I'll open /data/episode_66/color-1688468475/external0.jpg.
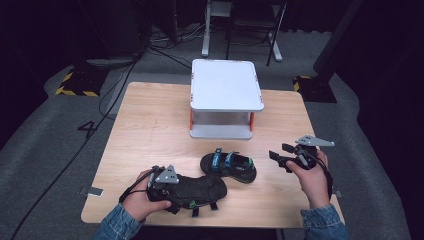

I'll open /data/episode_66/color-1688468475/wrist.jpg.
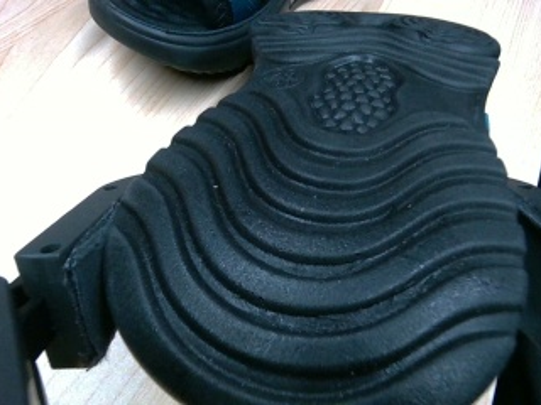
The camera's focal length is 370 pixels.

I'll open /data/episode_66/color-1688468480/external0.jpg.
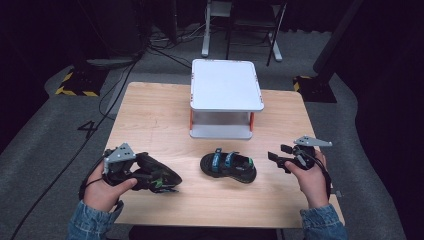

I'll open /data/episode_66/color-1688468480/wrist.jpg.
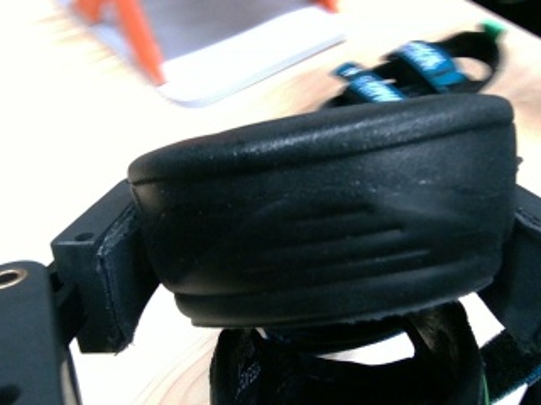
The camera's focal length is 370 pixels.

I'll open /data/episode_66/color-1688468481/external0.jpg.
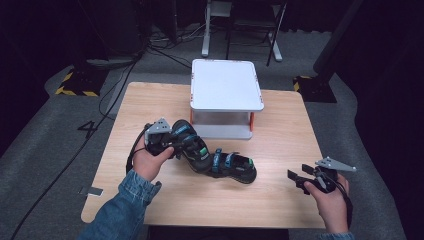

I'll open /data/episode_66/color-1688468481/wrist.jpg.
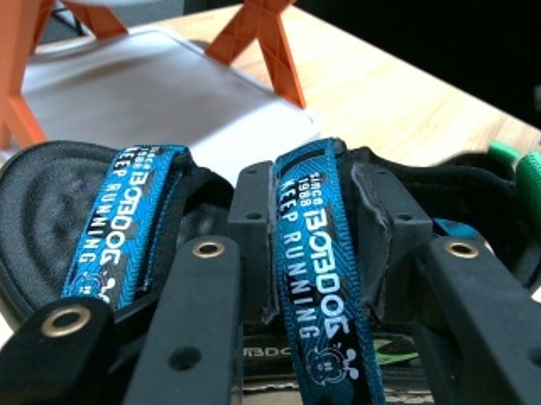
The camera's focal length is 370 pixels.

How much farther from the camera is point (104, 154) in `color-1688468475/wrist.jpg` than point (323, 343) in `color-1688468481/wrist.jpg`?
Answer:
0.077 meters
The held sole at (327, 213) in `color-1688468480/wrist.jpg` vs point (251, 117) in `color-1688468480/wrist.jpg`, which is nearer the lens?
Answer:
The held sole at (327, 213) in `color-1688468480/wrist.jpg`
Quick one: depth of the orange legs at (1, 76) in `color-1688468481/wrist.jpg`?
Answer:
0.192 meters
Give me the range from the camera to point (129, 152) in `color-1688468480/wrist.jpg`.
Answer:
0.279 meters
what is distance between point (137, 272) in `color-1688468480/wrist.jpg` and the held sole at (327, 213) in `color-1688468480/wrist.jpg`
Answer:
0.047 meters
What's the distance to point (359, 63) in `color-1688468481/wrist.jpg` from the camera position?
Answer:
0.512 meters
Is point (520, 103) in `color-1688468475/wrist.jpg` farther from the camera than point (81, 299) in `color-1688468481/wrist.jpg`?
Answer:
Yes
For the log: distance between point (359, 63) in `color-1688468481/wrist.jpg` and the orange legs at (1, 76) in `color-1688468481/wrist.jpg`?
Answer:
0.435 meters
